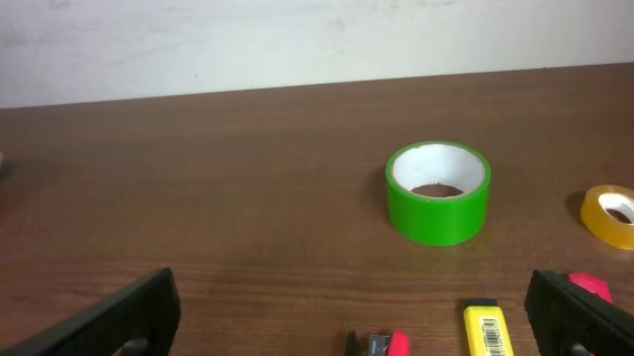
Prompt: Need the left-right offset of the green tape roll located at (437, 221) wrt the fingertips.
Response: right 6.5 cm

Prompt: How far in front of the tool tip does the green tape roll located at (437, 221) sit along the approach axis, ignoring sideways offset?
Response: about 17.3 cm

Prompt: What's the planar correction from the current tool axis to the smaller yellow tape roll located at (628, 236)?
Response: right 21.2 cm; down 10.4 cm

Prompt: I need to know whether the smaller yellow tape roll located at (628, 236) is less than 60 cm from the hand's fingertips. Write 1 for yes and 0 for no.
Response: 1

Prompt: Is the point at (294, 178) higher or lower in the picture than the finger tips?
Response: higher

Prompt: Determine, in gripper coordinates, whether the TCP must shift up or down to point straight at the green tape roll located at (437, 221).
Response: down

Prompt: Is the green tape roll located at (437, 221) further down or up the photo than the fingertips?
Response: up

